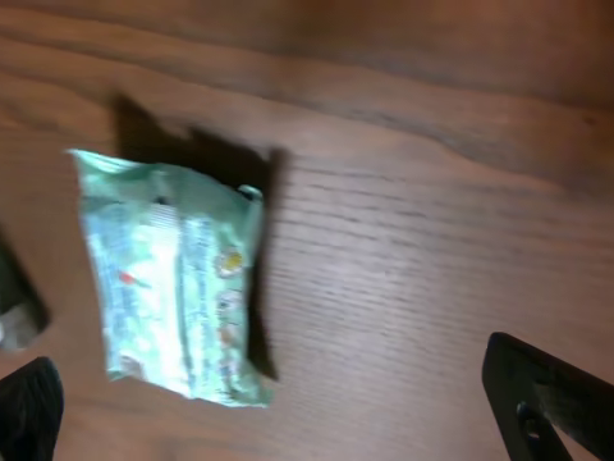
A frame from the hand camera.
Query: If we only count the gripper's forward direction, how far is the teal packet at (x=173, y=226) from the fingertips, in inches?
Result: 2
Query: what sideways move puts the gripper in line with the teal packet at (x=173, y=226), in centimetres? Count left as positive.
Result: 3
